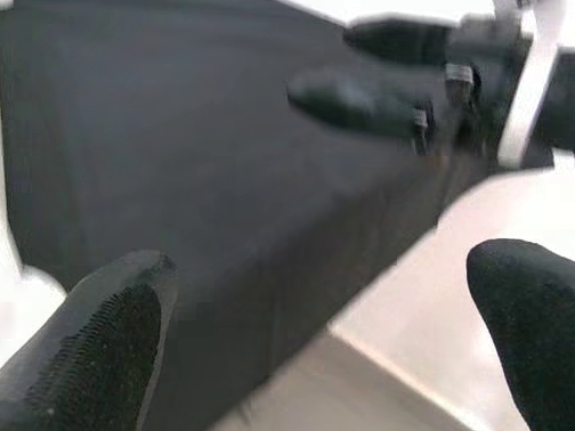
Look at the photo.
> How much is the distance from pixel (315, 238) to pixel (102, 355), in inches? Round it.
10 inches
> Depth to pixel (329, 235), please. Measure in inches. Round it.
13 inches
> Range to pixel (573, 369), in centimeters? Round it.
7 centimeters
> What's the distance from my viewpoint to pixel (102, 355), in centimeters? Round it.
7 centimeters
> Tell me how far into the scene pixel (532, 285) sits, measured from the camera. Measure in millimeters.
82 millimeters
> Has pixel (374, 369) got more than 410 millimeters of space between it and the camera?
Yep
